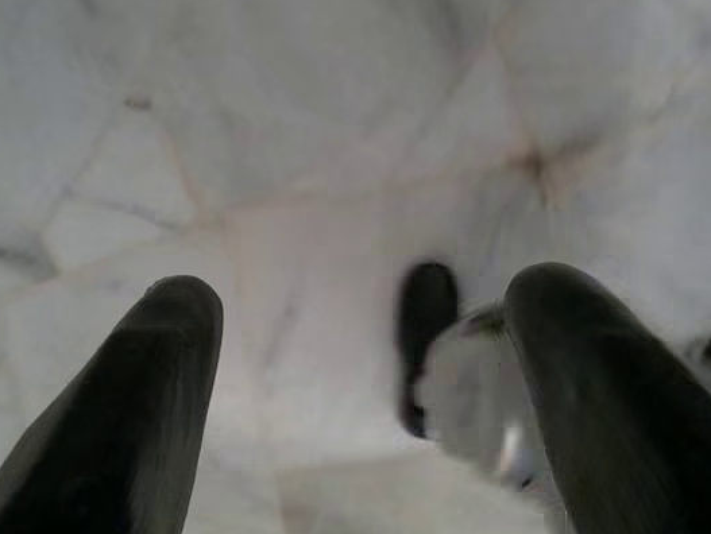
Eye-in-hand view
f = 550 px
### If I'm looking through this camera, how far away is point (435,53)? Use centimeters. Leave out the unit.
60.8

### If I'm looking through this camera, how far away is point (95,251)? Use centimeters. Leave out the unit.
65.3

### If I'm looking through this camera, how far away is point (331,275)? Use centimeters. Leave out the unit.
63.3

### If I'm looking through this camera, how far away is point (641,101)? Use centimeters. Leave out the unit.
60.0

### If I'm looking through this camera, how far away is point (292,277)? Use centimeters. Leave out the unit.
63.7

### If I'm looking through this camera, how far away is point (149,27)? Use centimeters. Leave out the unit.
62.8

